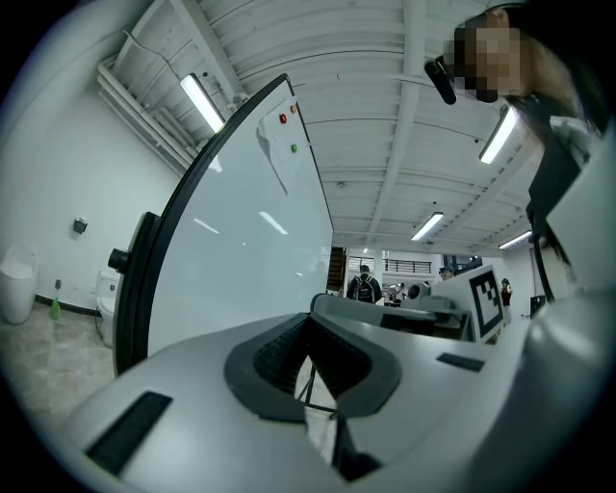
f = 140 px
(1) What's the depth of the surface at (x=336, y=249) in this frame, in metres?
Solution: 4.964 metres.
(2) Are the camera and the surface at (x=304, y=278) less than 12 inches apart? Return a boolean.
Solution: False
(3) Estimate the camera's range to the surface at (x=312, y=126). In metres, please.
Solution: 1.426 metres.
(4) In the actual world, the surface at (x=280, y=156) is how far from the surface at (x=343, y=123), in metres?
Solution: 1.571 metres.
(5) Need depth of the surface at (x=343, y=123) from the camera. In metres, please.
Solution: 1.333 metres.
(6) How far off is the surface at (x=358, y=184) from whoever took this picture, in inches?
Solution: 87.6 inches.
